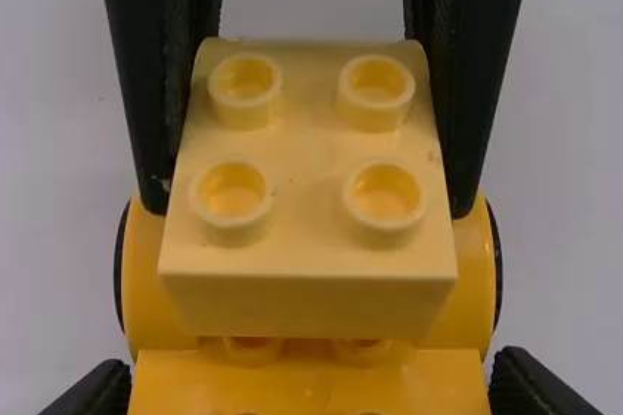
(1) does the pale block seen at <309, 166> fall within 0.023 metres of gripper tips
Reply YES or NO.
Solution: NO
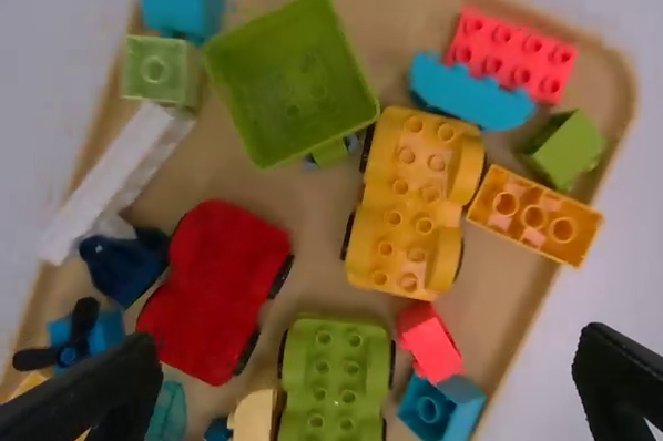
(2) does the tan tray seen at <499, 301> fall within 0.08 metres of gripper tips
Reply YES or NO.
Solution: NO
